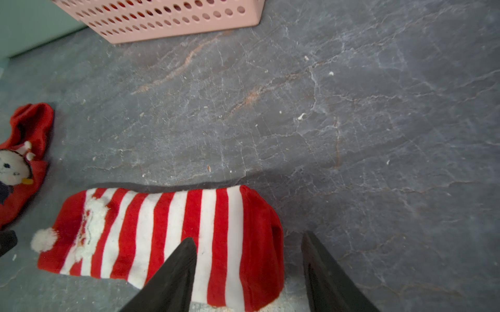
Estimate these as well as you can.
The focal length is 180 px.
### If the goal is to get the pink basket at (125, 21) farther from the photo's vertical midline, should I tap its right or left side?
Right

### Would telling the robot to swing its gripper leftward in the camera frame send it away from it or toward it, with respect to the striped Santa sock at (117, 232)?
Toward it

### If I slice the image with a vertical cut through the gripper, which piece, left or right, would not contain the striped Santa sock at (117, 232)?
Right

